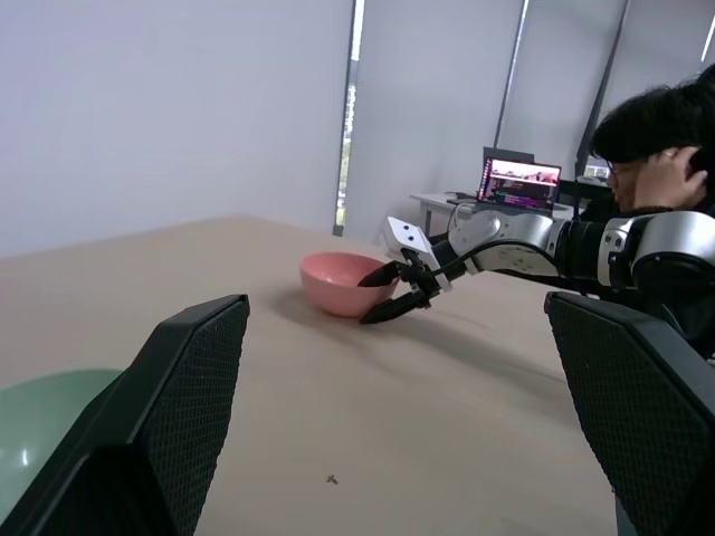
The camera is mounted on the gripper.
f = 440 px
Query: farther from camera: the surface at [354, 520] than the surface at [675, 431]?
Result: Yes.
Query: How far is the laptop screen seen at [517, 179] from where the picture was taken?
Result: Around 1488 mm.
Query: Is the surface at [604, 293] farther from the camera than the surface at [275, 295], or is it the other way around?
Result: The surface at [275, 295].
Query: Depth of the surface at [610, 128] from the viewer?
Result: Around 530 mm.
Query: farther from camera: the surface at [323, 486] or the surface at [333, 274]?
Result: The surface at [333, 274].
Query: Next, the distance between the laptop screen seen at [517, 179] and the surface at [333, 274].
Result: Around 1101 mm.
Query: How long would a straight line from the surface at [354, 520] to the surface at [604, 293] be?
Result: Around 319 mm.
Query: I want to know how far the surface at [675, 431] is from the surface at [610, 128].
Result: Around 571 mm.
